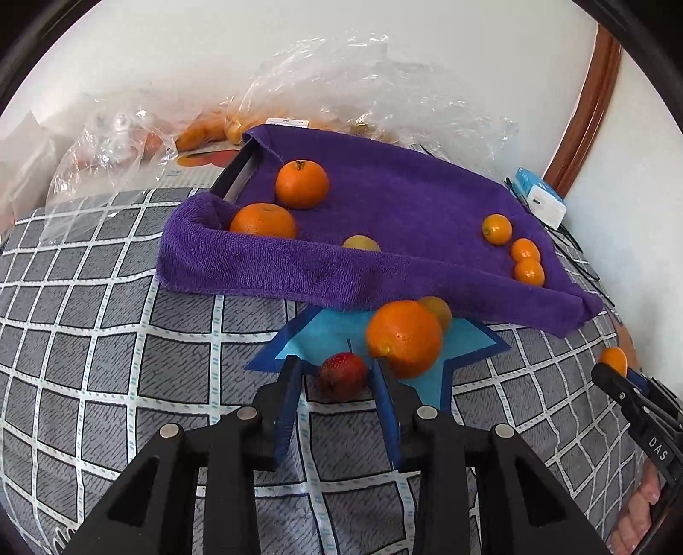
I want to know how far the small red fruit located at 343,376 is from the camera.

4.4 in

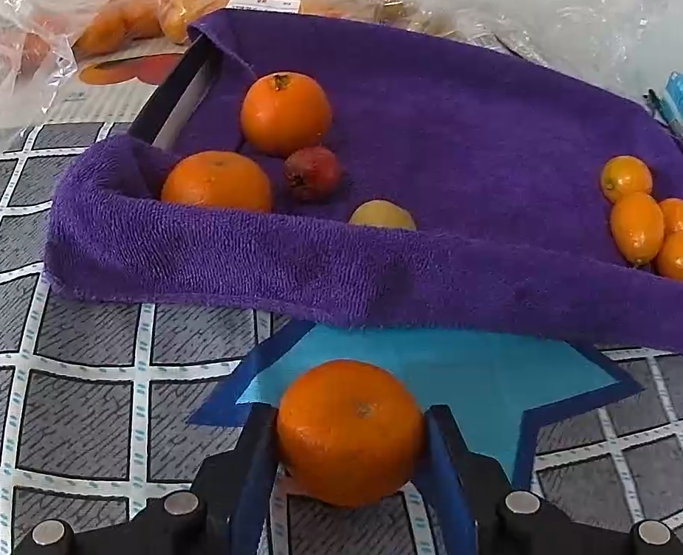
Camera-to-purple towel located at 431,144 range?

9.3 in

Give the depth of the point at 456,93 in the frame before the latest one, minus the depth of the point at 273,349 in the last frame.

7.0 in

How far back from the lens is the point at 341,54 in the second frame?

10.6 in

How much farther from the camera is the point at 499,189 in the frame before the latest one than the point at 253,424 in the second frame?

7.3 in

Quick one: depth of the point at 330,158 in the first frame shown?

10.2 in

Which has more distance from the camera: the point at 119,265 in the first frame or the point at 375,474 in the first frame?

the point at 119,265 in the first frame

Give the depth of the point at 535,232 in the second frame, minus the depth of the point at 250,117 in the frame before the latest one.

-2.5 in

